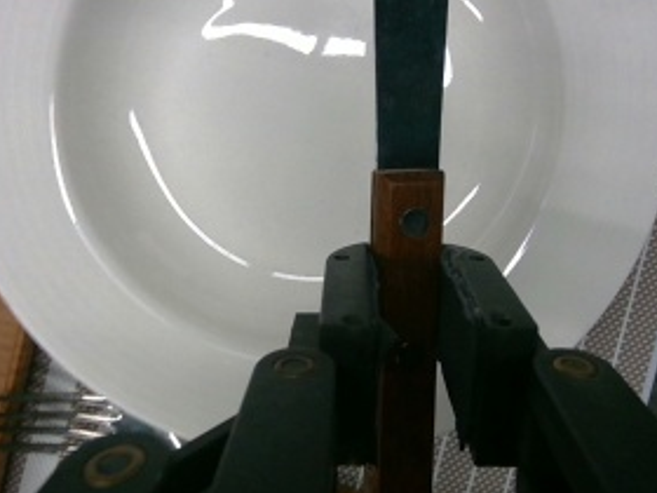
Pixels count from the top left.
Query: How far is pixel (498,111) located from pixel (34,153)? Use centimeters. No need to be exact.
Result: Around 14 cm
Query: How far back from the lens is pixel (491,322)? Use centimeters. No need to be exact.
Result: Around 7 cm
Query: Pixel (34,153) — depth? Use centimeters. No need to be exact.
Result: Around 16 cm
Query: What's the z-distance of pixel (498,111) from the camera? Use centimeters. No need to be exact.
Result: Around 16 cm
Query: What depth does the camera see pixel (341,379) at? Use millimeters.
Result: Around 72 mm
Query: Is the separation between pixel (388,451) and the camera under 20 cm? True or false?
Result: True
